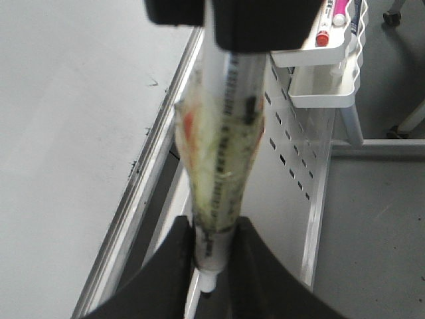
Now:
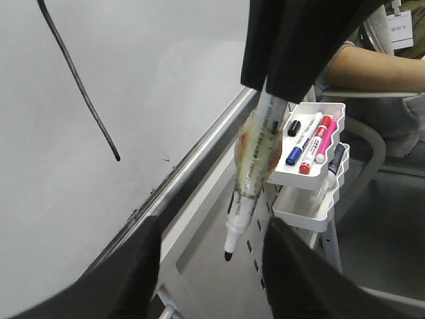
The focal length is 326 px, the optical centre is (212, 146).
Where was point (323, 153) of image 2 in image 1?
[342, 12]
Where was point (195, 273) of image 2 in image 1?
hidden
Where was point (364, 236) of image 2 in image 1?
[378, 87]
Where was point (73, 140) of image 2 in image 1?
[4, 106]
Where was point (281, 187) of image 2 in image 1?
[294, 68]
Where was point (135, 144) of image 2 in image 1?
[103, 78]
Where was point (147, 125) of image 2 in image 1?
[111, 44]
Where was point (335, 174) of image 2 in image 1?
[355, 34]
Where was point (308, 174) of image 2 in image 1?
[327, 45]
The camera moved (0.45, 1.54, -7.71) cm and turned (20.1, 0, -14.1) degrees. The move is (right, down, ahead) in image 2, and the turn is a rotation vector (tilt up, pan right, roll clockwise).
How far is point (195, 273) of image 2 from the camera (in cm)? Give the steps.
In image 1: hidden, so can't triangulate
Estimated depth ≈ 35.4 cm
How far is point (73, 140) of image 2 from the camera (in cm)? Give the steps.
In image 1: (4, 106)
Lens distortion: small
Without the rotation = (4, 106) rotated by (-20.1, 0, 14.1) degrees = (8, 171)
Parallax in x = 8 - 73 = -65 px
Pixels from centre = 8 - 212 = -204 px
Depth = (focal length × move right - pixels from centre × move ahead) / parallax = (326 × 0.45 - (-204) × (-7.71)) / (-65) = (146.7 - 1572.84) / (-65) = -1426.14 / (-65) = 21.9 cm
